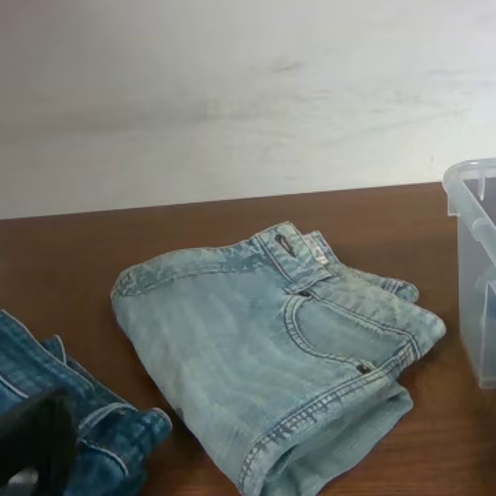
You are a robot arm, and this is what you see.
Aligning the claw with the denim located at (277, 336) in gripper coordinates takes 1.4 cm left and 13.6 cm down.
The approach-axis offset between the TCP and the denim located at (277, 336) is 20.4 cm.
